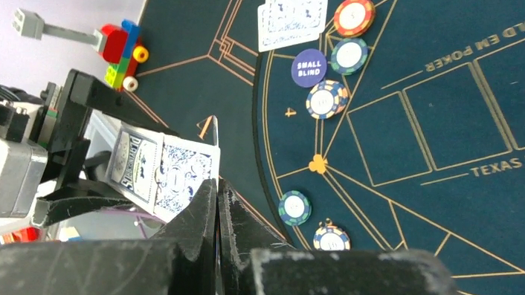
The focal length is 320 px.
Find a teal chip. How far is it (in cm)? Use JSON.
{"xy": [294, 206], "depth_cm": 40.8}
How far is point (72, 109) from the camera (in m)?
0.234
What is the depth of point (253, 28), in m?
0.463
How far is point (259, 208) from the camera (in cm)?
46.2
